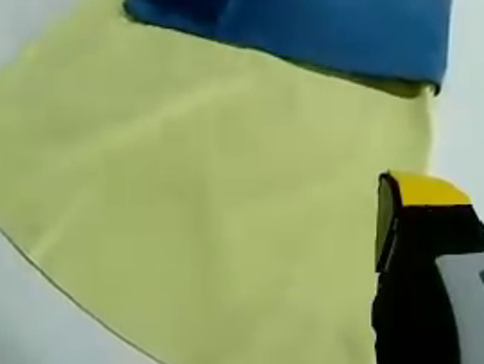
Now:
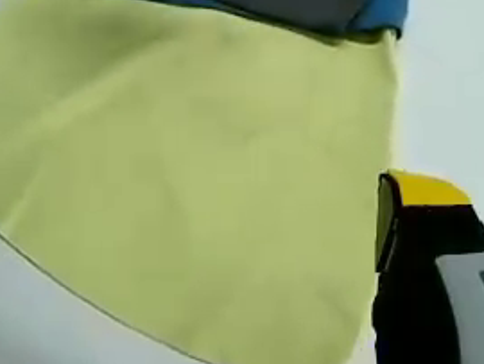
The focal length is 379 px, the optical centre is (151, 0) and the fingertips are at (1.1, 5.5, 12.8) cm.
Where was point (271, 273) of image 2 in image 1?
[295, 314]
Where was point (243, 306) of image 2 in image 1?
[264, 344]
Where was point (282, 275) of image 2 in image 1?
[305, 317]
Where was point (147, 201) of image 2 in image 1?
[180, 239]
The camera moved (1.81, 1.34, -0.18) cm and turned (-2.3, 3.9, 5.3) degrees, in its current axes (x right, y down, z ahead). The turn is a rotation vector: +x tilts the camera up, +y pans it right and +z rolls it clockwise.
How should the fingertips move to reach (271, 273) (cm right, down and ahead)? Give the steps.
In image 1: (295, 314)
Lens distortion: too large to triangulate
Depth by eye ≈ 14.7 cm
Right of the camera ≈ 6.0 cm
Down from the camera ≈ 13.7 cm
Offset = (right, down, depth) − fingertips = (6.0, 13.7, 14.7) − (1.1, 5.5, 12.8) = (4.9, 8.2, 1.9) cm
If I closed now, would that point be between the fingertips? no
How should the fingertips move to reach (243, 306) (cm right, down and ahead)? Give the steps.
In image 1: (264, 344)
Lens distortion: too large to triangulate
Depth by eye ≈ 13.6 cm
Right of the camera ≈ 4.5 cm
Down from the camera ≈ 14.9 cm
Offset = (right, down, depth) − fingertips = (4.5, 14.9, 13.6) − (1.1, 5.5, 12.8) = (3.4, 9.4, 0.8) cm
If I closed now, would that point be between the fingertips? no
